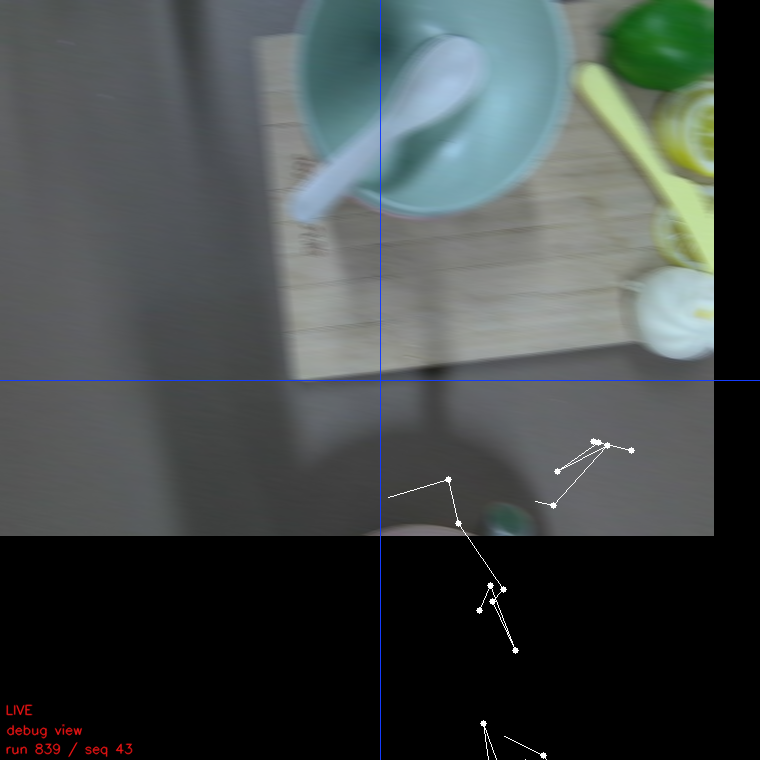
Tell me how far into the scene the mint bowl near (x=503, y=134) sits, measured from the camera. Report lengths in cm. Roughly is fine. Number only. 29
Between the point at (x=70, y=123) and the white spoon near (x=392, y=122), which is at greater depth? point at (x=70, y=123)
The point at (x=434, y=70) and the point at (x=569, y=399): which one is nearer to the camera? point at (x=434, y=70)
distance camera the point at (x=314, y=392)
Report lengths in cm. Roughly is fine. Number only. 36
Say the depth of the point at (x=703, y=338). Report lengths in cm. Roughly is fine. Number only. 32
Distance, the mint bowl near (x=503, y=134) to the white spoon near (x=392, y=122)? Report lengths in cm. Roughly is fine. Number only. 7
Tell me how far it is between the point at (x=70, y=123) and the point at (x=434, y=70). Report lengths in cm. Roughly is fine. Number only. 26
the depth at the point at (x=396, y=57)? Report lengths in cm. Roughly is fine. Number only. 30
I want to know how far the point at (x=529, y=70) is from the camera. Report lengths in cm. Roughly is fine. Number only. 28
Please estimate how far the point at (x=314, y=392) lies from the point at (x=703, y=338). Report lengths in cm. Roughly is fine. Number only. 25
